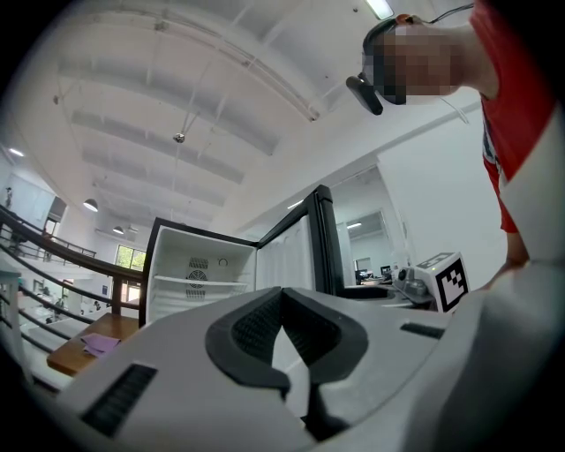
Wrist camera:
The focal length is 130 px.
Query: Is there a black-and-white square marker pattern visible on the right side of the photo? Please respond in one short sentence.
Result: Yes, a black-and-white square marker pattern is visible on the right.
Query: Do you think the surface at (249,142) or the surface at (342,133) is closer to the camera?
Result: the surface at (342,133)
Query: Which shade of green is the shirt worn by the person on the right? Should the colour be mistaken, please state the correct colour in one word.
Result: Red
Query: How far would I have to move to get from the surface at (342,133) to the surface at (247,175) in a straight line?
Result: 2.77 m
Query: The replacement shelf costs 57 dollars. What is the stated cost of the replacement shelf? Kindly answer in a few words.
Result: 57 dollars
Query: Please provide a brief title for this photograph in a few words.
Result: Gripper Before an Open Mini Fridge
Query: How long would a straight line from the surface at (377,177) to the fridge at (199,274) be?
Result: 3.91 m
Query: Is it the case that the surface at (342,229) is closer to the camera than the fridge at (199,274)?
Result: no
